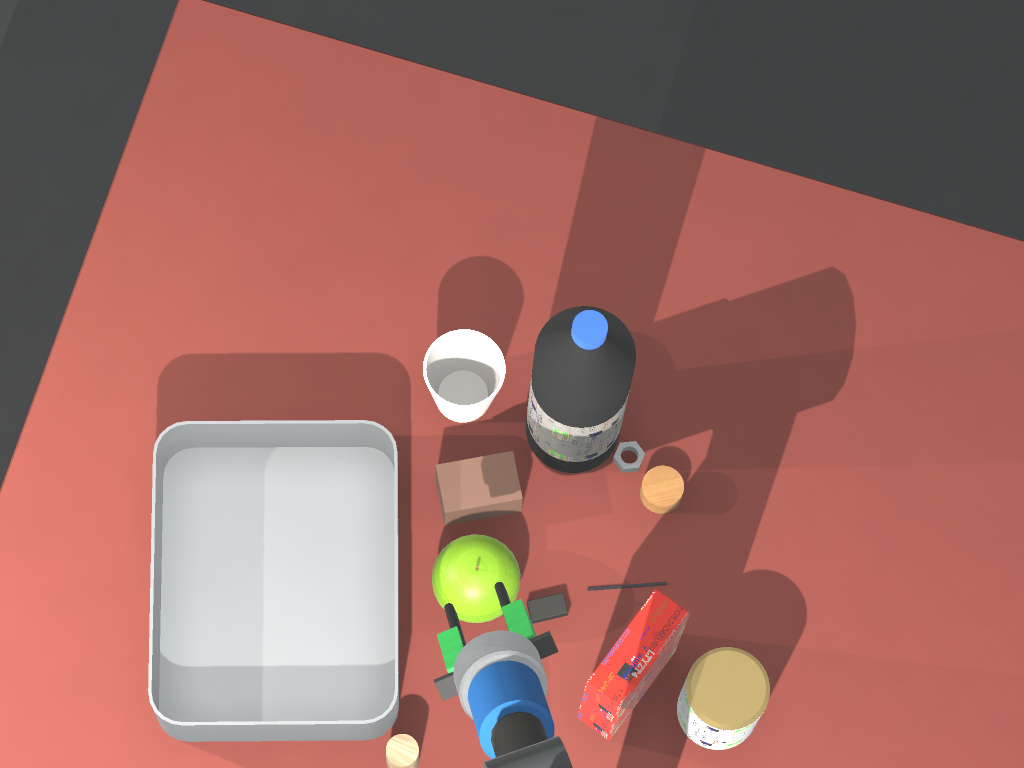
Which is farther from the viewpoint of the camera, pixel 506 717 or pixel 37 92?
pixel 37 92

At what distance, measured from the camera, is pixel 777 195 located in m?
2.968

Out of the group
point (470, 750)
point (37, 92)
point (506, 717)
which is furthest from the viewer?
point (37, 92)

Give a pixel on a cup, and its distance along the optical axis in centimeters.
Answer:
(463, 373), 290.4 centimeters

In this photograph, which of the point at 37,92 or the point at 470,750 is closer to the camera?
the point at 470,750

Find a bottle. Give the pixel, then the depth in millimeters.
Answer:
(579, 388), 2649 millimeters

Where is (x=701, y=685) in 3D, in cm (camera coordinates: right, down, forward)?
(16.6, 26.4, 271.8)

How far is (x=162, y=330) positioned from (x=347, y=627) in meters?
0.335

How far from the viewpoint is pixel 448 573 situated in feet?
9.134

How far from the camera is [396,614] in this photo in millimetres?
2756

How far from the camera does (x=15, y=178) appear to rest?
3741mm

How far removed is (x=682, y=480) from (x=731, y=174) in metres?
0.316

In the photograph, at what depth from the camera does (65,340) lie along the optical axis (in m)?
2.907

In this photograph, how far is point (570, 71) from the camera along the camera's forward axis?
3801mm

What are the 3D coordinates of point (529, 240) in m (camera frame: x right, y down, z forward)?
(0.017, -0.136, 2.948)

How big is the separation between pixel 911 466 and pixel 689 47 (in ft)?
3.457

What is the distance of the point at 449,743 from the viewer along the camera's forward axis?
2.808 metres

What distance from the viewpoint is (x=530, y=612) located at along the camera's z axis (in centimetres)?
283.1

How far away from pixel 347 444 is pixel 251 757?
302mm
